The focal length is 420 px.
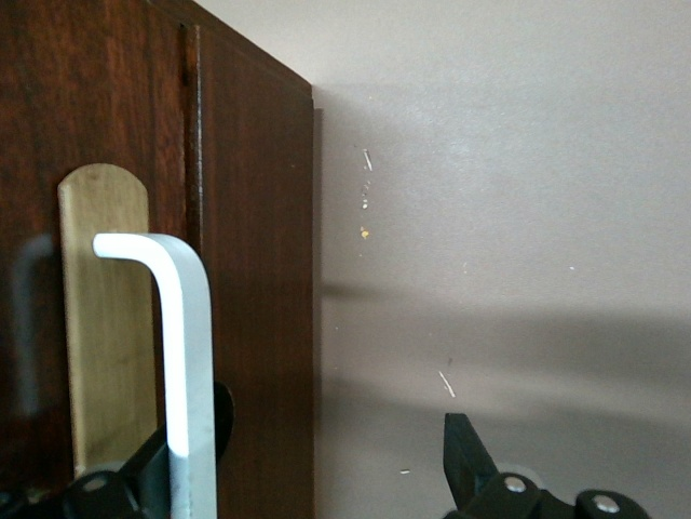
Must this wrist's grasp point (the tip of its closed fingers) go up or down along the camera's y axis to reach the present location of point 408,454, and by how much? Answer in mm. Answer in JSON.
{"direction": "down", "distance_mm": 57}

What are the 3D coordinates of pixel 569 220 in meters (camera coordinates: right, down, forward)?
(0.115, -0.023, 0.217)

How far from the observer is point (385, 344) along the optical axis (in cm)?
26.0

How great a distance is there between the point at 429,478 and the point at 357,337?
9.7 centimetres

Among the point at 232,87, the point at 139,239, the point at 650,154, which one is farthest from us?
the point at 650,154

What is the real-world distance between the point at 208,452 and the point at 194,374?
0.088 ft

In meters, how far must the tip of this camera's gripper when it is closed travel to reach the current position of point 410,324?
0.104

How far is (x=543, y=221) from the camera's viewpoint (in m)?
0.221

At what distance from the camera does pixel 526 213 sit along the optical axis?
224 mm

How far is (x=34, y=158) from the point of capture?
110 millimetres

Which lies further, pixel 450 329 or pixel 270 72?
pixel 450 329

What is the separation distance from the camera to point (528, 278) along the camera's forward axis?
0.227m

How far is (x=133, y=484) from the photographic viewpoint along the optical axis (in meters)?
0.112

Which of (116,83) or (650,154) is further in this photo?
(650,154)

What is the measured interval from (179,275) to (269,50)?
20.7 centimetres

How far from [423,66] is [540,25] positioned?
6.1cm

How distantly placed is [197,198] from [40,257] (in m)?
0.061

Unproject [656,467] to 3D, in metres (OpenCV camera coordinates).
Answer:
(0.158, 0.104, 0.213)

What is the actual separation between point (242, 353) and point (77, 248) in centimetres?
9.3

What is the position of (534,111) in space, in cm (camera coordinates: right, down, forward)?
(9.8, -8.0, 21.8)

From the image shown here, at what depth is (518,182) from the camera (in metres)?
0.224

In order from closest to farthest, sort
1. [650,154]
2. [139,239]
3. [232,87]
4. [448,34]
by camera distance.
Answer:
1. [139,239]
2. [232,87]
3. [650,154]
4. [448,34]

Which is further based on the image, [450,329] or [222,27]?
[450,329]

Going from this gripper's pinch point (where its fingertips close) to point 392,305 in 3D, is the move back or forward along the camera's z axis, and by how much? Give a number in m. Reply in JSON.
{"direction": "forward", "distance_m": 0.092}

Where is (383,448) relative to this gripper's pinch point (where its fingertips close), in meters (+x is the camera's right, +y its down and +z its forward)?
(0.033, 0.055, 0.103)

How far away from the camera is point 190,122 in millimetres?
162

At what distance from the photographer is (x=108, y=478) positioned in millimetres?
107
